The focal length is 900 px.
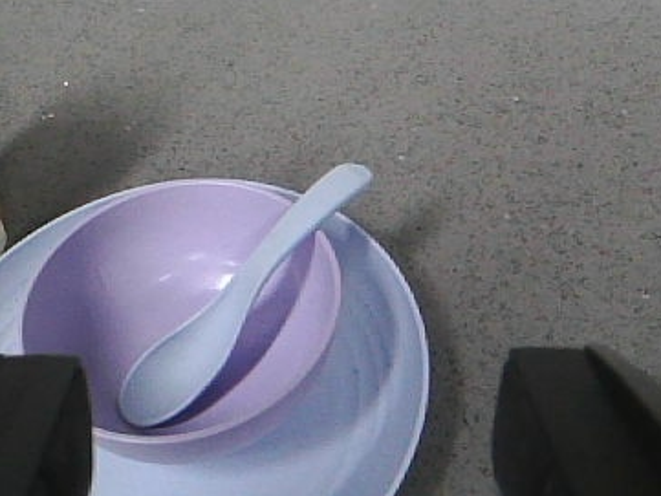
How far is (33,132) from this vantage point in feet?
1.810

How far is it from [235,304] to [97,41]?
293 millimetres

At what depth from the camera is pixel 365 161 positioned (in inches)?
20.14

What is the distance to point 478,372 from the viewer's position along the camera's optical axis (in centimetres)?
41.7

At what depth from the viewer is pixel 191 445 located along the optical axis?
1.125ft

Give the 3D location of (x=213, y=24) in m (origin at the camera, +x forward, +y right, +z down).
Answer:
(0.613, -0.081, -0.154)

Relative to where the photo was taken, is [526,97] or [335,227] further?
[526,97]

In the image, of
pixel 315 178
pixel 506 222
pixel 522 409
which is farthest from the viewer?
pixel 315 178

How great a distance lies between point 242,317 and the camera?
1.310 ft

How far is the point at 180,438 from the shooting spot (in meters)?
0.338

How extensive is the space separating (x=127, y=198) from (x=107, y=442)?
123mm

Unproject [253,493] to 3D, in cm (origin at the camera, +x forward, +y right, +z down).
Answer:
(37.8, -3.2, 9.9)

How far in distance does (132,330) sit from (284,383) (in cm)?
8.0

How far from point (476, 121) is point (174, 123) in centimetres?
18.1

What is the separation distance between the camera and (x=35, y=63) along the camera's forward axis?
599 mm

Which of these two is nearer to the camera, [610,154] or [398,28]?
[610,154]

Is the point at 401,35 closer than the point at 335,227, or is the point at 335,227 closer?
the point at 335,227

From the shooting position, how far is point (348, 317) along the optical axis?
42.4 cm

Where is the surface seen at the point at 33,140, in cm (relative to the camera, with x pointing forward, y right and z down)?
(54.6, -18.2, -6.6)

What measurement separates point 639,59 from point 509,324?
0.219 meters

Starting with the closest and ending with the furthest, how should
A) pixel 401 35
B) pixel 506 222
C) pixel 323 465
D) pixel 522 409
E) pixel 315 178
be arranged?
pixel 522 409
pixel 323 465
pixel 506 222
pixel 315 178
pixel 401 35

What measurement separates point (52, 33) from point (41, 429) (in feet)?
1.877

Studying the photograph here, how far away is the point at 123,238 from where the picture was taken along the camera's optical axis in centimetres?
42.8
